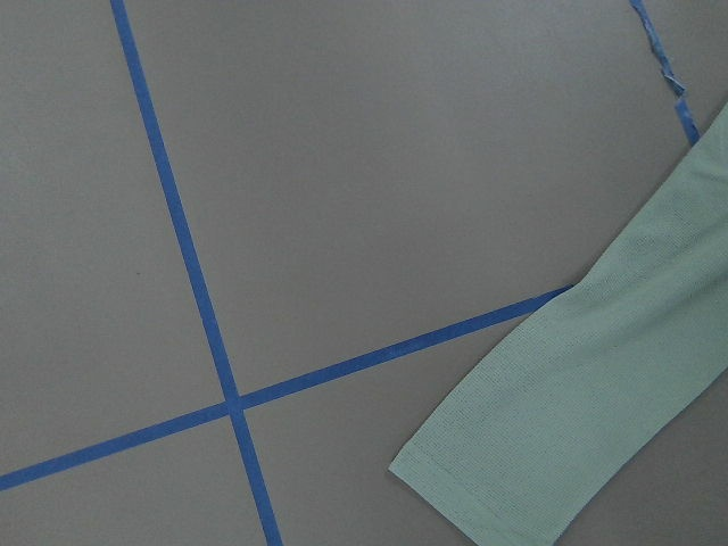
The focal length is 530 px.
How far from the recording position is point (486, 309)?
0.393 m

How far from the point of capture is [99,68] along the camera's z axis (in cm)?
41.1

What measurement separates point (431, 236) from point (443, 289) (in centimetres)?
4.1

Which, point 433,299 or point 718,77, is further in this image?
point 718,77

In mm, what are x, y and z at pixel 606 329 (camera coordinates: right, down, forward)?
(178, 39, 389)

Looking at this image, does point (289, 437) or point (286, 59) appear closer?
point (289, 437)

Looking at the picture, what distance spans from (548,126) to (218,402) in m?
0.325

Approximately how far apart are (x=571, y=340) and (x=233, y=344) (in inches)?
9.70

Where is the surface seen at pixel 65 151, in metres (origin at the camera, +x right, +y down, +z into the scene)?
(-0.227, -0.094, 0.401)

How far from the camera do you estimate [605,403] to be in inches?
15.08

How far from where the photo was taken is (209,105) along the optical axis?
40.9 cm

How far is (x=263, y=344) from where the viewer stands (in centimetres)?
38.5

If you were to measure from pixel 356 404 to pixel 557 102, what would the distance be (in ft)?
0.920

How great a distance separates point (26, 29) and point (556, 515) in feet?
1.780

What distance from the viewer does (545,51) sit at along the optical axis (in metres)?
0.423

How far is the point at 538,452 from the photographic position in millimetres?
377

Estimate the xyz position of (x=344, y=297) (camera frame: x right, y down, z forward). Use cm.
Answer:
(-1.5, 1.6, 39.1)

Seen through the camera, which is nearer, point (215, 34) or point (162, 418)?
point (162, 418)

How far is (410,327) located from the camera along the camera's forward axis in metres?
0.389

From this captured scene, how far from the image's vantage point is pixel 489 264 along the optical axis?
1.303 feet

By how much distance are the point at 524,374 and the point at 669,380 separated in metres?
0.108
